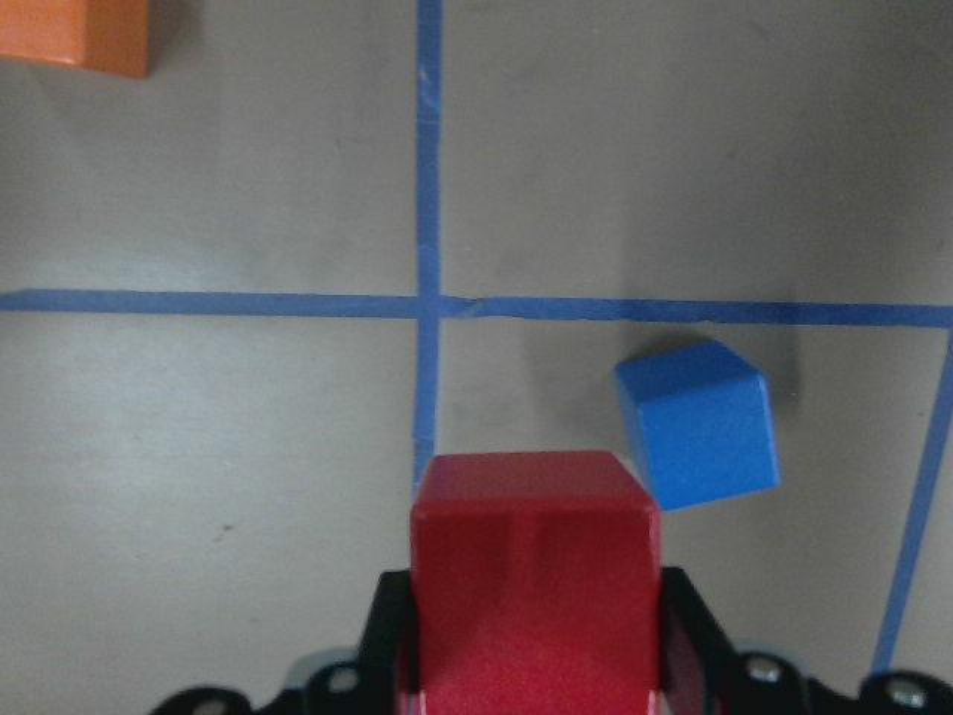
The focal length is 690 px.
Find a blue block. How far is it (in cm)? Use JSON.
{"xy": [696, 410], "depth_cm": 26.3}
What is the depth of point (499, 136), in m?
0.282
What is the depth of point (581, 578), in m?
0.141
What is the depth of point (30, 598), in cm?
33.9
